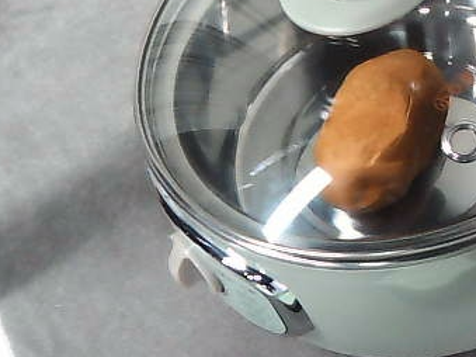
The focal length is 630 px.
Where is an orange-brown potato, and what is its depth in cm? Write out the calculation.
Position in the image: (379, 138)
Opposite edges: (349, 212), (415, 52)
Apparent size = √((415 − 349)² + (212 − 52)²) = 173 px
Physical size ≈ 8.7 cm
Depth = focal length × physical size / apparent size = 630 × 8.7 / 173 = 31.7 cm
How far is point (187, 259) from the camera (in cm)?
30.9
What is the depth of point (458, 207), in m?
0.351
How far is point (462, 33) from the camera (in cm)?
35.8
